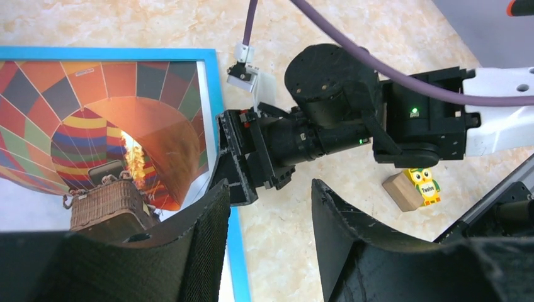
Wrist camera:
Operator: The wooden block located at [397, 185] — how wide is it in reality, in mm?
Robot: 41
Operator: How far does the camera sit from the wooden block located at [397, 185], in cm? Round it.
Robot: 45
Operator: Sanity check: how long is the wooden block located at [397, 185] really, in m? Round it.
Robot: 0.06
